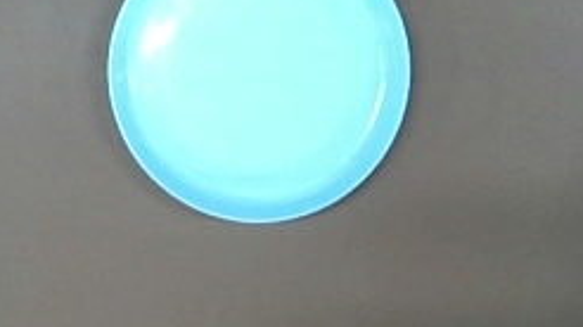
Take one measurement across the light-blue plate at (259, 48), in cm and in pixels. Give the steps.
Actual span ≈ 18.4 cm
Edges: (110, 71), (408, 71)
Span in the image = 408 - 110 = 298 px
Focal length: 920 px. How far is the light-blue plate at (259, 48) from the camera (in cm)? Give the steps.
Depth = focal length · actual span / span in the image = 920 · 18.4 / 298 = 56.8 cm
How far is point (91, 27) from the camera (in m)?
0.58
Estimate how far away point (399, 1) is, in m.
0.58
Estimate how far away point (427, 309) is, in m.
0.60
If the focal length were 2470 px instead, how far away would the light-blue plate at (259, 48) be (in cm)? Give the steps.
Depth = focal length · actual span / span in the image = 2470 · 18.4 / 298 = 152.5 cm
